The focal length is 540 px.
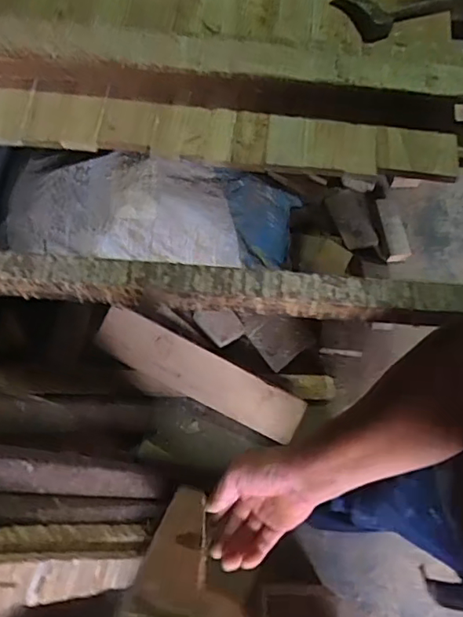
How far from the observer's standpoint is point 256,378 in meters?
1.356

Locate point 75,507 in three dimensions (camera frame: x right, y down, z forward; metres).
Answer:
(-0.287, 0.366, 1.033)

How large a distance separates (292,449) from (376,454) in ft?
0.286

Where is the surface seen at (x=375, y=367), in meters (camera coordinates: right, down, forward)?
(0.380, 0.156, 1.431)

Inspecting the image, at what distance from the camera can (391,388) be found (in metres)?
0.482

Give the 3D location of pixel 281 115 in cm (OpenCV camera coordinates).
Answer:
(8.0, -31.1, 86.1)

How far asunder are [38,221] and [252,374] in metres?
0.627

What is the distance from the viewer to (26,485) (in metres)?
0.911

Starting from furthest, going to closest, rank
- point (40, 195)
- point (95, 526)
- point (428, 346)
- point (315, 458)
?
point (40, 195) > point (95, 526) > point (315, 458) > point (428, 346)

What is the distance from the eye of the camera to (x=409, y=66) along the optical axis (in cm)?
80.8

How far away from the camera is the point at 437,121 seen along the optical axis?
848 mm

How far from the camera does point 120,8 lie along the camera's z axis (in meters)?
0.920

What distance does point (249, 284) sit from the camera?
0.847 meters

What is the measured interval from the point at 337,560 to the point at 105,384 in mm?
749

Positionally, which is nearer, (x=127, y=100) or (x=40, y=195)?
(x=127, y=100)

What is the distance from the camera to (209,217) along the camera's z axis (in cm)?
127.6

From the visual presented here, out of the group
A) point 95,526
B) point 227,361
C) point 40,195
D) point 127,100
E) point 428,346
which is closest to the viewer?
point 428,346

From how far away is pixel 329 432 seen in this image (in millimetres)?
530

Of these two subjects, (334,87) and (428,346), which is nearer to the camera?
(428,346)

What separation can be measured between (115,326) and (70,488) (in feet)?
1.456

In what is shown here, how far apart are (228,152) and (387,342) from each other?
739 mm

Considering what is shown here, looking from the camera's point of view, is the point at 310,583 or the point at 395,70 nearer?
the point at 395,70

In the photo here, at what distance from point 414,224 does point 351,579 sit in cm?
93.5
